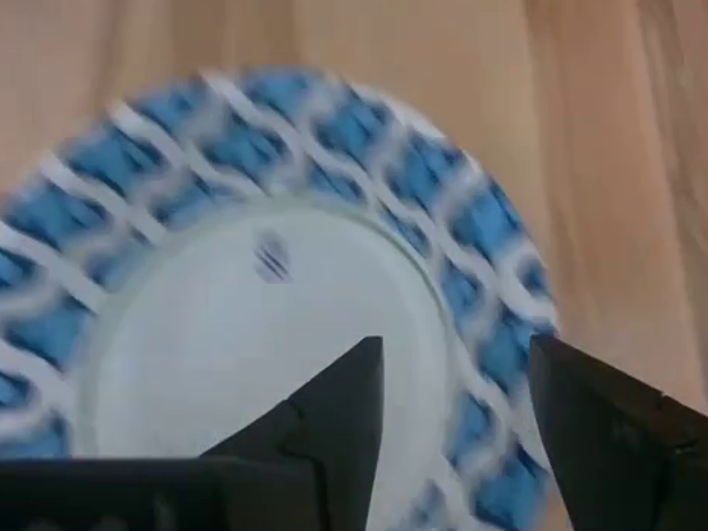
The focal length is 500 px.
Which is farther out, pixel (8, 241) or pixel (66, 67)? Pixel (66, 67)
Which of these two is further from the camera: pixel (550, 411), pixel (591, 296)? Pixel (591, 296)
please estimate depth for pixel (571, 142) 18 centimeters
